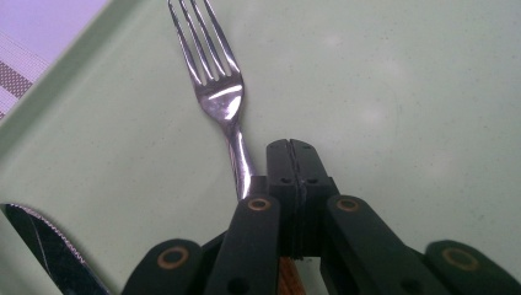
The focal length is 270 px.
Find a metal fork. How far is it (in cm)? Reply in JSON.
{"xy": [218, 82], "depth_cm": 13.3}
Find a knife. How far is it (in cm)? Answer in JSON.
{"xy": [69, 272], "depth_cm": 11.6}
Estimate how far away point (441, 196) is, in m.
0.107
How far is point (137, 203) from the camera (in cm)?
12.2
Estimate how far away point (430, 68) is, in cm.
12.2
